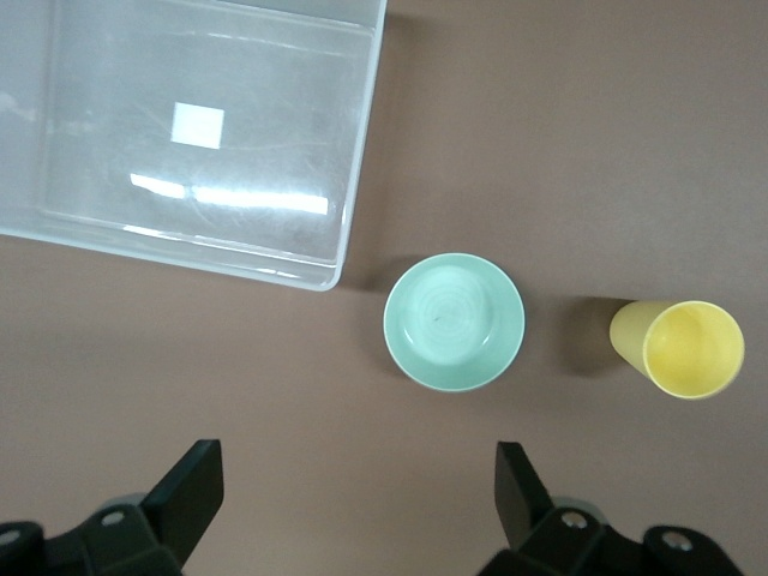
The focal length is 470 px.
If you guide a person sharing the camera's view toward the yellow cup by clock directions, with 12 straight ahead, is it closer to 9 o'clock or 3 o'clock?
3 o'clock.
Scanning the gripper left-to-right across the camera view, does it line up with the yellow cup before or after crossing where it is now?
After.
